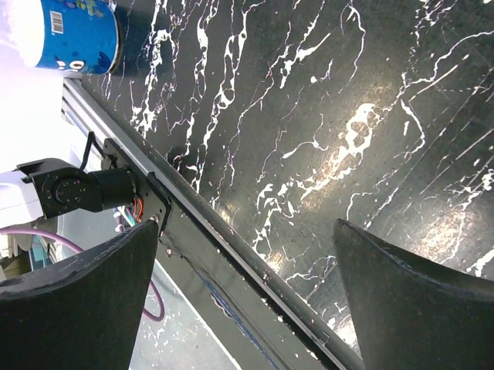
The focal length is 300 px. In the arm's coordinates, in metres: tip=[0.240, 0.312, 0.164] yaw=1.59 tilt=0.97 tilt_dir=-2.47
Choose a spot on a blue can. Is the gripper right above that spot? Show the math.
Blue can: pixel (81, 30)
Going straight down, the gripper lands at: (362, 190)
Gap right in the picture ~ -0.375 m
Gap up in the picture ~ 0.197 m
Picture right, in the arm's axes = (cos(yaw), sin(yaw)) = (cos(1.59), sin(1.59)) = (-0.019, 1.000)
Picture up, in the arm's axes = (-sin(yaw), cos(yaw)) = (-1.000, -0.019)
Move = gap right * picture right + gap up * picture up = -0.375 * (-0.019, 1.000) + 0.197 * (-1.000, -0.019) = (-0.190, -0.379) m
New position = tip + move = (0.240, 0.312) + (-0.190, -0.379) = (0.050, -0.067) m
Length of the move = sqrt((-0.190)**2 + (-0.379)**2) = 0.424 m
Lined up (within 0.02 m)? 0.424 >= 0.02, so no
